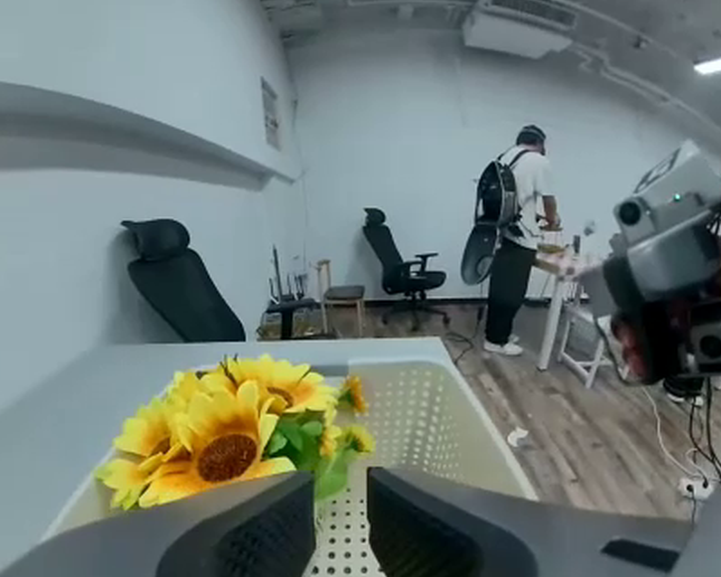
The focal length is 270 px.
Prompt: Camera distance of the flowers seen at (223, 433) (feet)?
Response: 0.4

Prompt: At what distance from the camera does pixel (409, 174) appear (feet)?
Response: 9.0

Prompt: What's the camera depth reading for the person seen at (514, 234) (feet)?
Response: 5.7

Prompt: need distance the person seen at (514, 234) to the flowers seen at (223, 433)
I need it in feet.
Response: 6.6

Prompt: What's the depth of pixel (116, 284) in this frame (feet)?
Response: 2.4

